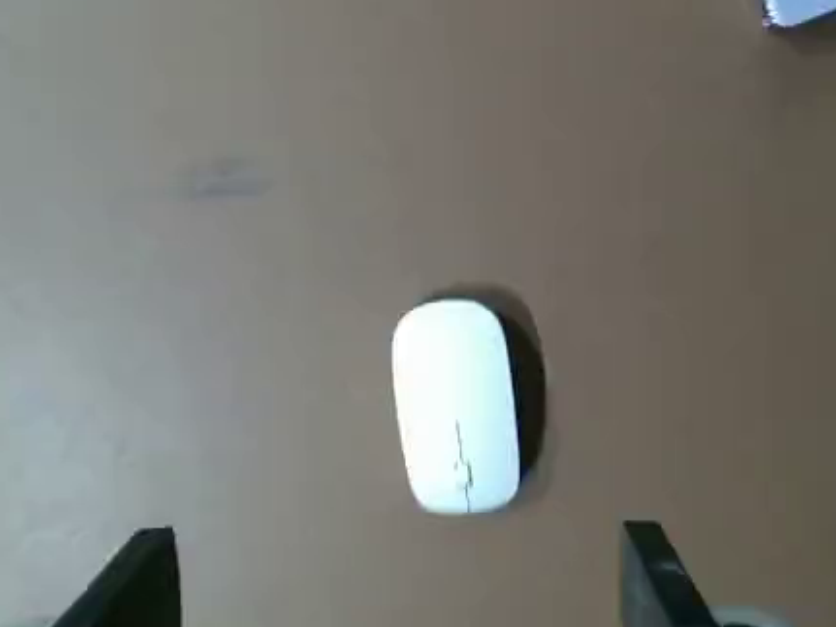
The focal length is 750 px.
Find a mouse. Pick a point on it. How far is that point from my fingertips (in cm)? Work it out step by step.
Where the fingertips would meet: at (405, 530), depth ≈ 15.6 cm
Mouse: at (454, 398), depth ≈ 36.9 cm
Forward = object depth - fingertip depth = 36.9 - 15.6 = 21.3 cm
Right of the fingertips ≈ 1.3 cm
Down from the fingertips ≈ 1.0 cm
Straight-line distance = √(forward² + right² + down²) = √(21.3² + 1.3² + 1.0²) = 21.4 cm
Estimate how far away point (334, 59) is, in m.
0.360
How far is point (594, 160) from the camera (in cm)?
36.7
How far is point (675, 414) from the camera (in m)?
0.388
